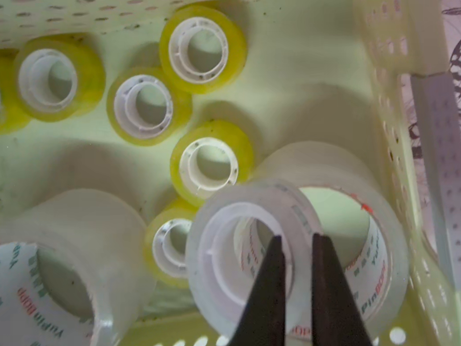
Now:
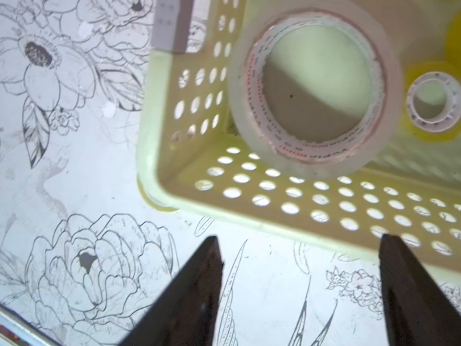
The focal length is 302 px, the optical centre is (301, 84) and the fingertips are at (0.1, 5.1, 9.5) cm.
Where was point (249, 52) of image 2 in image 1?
out of view
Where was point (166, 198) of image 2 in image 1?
out of view
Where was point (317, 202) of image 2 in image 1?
out of view
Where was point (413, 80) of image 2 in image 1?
[153, 235]
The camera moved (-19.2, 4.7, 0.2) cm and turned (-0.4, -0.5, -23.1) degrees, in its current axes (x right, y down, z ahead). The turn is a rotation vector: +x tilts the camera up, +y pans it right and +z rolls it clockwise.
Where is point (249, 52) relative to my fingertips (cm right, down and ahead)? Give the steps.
In image 1: out of view, so can't triangulate
Depth ≈ 16.7 cm
Right of the camera ≈ -2.9 cm
Down from the camera ≈ -1.6 cm
From the fingertips = (right, down, depth) - fingertips = (-2.9, -1.6, 16.7) - (0.1, 5.1, 9.5) = (-3.0, -6.7, 7.2) cm
If I closed now, would that point be between the fingertips? no
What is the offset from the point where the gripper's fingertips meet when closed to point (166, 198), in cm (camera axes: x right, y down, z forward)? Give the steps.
In image 1: out of view, so can't triangulate
Depth ≈ 13.7 cm
Right of the camera ≈ -6.1 cm
Down from the camera ≈ 4.9 cm
From the fingertips = (right, down, depth) - fingertips = (-6.1, 4.9, 13.7) - (0.1, 5.1, 9.5) = (-6.2, -0.2, 4.2) cm
If I closed now, would that point be between the fingertips? no
